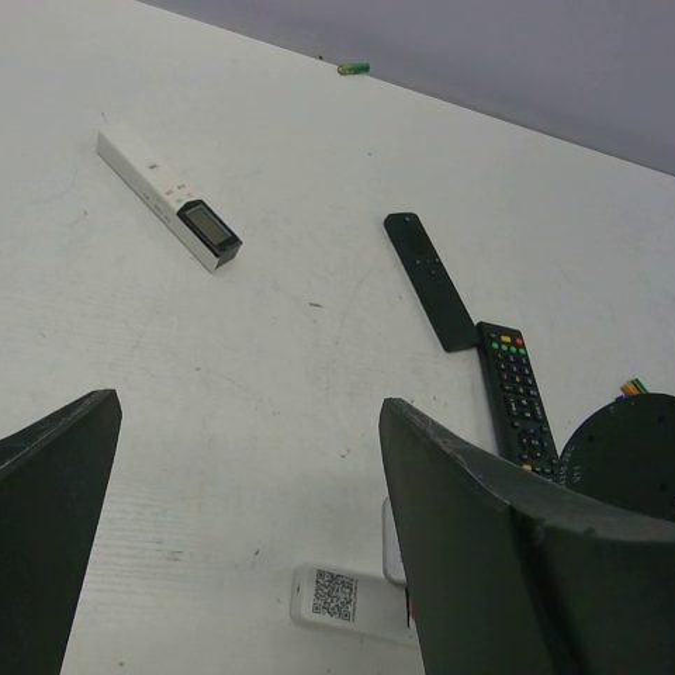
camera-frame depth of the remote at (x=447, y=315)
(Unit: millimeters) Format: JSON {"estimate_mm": 500}
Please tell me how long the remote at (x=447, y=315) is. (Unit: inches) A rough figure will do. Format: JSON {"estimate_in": 6}
